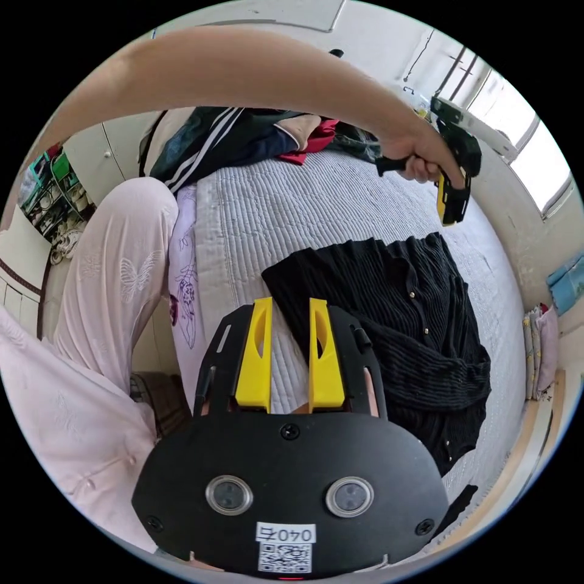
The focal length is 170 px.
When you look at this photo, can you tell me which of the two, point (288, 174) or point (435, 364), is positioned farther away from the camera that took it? point (288, 174)
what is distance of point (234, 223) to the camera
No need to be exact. Around 185 mm.
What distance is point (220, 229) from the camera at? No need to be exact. 181 mm.
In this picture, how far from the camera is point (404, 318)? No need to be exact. 168 mm, roughly.
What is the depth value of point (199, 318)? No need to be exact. I'd say 152 mm.
